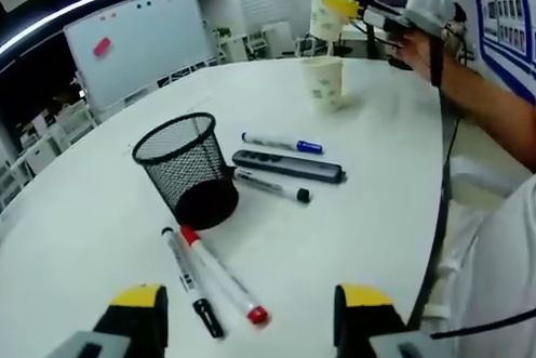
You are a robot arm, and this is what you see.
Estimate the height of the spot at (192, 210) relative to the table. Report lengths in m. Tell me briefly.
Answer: It's 0.029 meters up.
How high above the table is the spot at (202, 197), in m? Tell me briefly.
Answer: It's 0.040 meters up.
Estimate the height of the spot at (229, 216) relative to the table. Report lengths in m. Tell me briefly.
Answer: It's 0.000 meters up.
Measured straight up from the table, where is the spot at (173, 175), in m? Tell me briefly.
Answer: It's 0.075 meters up.
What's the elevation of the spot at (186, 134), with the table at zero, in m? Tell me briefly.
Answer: Its height is 0.077 meters.
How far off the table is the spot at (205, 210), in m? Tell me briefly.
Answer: Its height is 0.023 meters.
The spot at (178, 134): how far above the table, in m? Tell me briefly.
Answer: Its height is 0.081 meters.
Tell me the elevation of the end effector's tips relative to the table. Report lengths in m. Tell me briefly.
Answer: The drop is 0.060 meters.
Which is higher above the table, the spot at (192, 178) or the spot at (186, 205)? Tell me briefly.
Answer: The spot at (192, 178) is higher.
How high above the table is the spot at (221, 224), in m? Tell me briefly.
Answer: Its height is 0.000 meters.
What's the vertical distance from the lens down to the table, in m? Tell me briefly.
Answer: The camera is at 0.172 meters.
